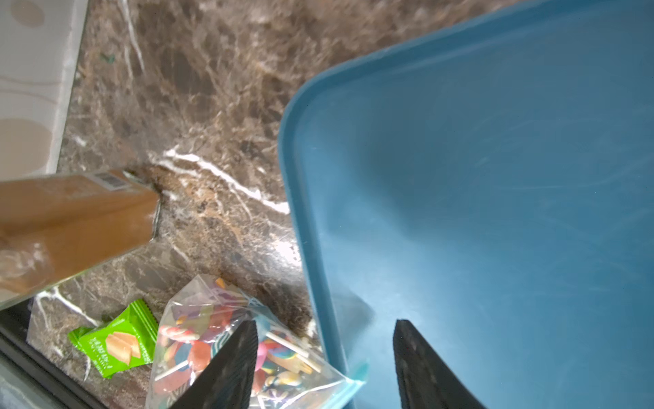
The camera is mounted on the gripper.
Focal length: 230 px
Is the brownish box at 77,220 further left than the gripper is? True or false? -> True.
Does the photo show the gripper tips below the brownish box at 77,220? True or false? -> True.
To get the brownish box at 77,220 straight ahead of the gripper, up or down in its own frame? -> up
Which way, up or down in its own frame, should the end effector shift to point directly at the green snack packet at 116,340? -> down
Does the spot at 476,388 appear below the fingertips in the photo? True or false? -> True.
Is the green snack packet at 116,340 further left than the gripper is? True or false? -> True.
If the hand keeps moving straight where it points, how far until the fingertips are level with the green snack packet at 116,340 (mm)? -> 59
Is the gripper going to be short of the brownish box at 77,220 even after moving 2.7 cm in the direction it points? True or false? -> True.
